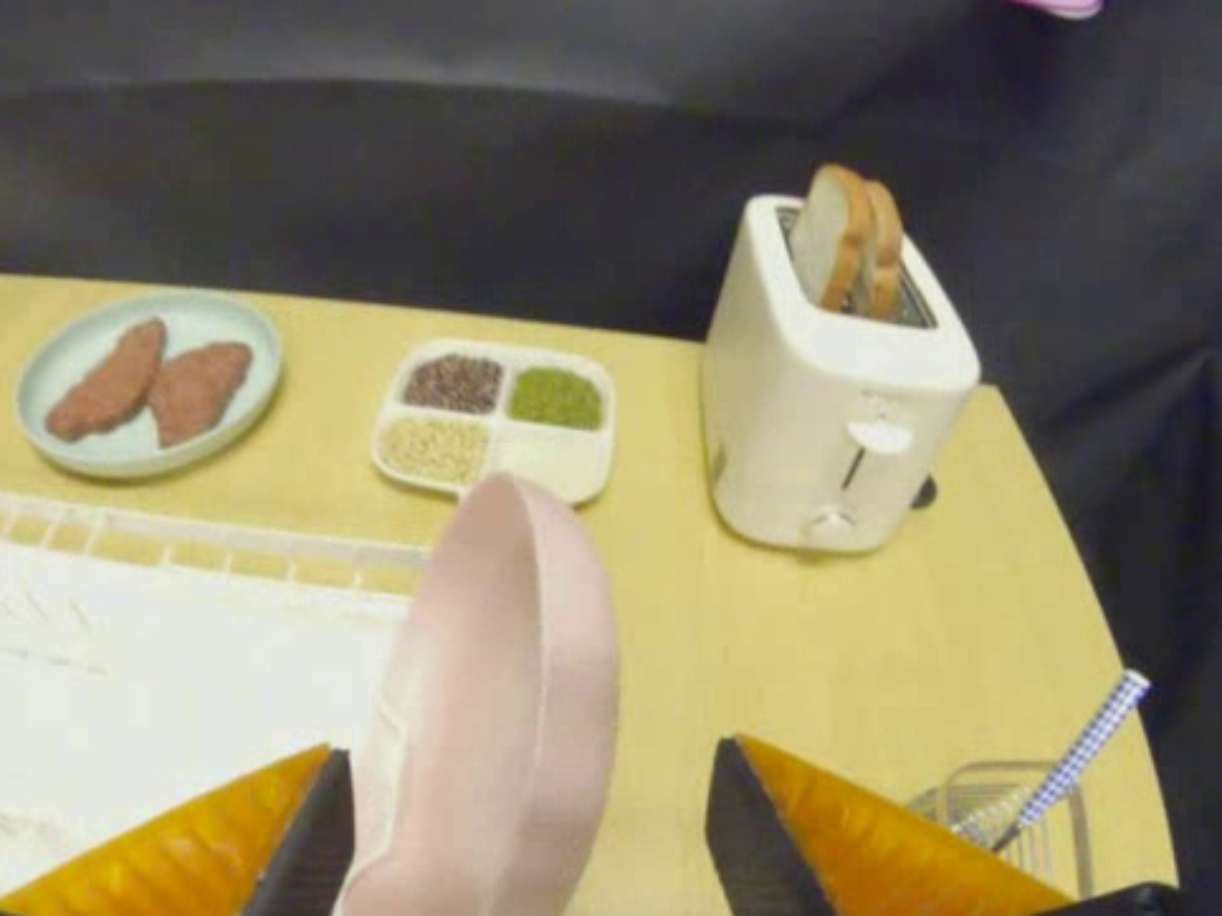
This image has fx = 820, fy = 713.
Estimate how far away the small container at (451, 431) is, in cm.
55.5
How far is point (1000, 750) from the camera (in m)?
0.372
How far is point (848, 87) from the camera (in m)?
0.571
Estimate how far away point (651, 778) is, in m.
0.377
